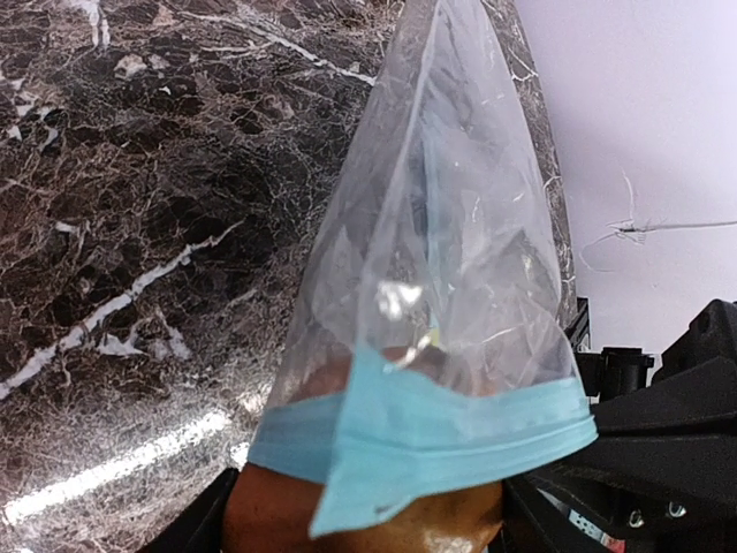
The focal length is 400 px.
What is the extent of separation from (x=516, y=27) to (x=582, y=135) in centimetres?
21.6

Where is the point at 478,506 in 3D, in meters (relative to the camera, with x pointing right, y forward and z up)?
(0.025, 0.070, -0.047)

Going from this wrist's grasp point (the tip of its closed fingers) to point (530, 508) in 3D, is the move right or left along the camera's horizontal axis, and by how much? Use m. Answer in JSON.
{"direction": "right", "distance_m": 0.034}

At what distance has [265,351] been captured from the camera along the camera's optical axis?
200 mm

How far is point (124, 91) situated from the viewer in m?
0.148

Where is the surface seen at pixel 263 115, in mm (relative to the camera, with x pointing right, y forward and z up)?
(-53, 201, 89)

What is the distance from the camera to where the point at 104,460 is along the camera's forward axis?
0.137m

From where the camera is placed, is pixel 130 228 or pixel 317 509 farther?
pixel 130 228

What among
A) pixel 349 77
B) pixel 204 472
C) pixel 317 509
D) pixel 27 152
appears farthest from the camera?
pixel 349 77

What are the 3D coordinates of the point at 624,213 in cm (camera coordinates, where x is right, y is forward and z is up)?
(46.3, 57.4, 11.1)

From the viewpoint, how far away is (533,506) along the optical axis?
0.069 m

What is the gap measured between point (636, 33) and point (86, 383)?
804 millimetres

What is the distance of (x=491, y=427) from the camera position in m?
0.073

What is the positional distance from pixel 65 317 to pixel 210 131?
11.2 centimetres

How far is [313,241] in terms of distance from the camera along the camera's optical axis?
225 mm

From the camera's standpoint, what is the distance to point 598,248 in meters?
0.626

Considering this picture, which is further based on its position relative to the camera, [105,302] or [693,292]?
[693,292]

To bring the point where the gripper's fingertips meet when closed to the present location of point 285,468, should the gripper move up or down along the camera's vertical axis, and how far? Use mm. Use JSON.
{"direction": "up", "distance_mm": 17}

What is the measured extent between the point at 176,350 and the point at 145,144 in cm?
9.6

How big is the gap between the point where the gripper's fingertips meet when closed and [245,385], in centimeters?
11.5

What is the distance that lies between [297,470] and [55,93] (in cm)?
17.7

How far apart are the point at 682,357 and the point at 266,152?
22.1 centimetres

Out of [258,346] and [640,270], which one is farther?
[640,270]

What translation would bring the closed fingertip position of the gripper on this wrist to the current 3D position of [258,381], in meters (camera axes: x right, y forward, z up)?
(-0.054, 0.104, 0.000)

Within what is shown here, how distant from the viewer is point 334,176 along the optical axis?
238mm

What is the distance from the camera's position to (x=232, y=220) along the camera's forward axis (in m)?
0.189

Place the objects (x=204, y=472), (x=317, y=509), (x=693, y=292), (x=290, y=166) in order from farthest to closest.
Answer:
(x=693, y=292), (x=290, y=166), (x=204, y=472), (x=317, y=509)
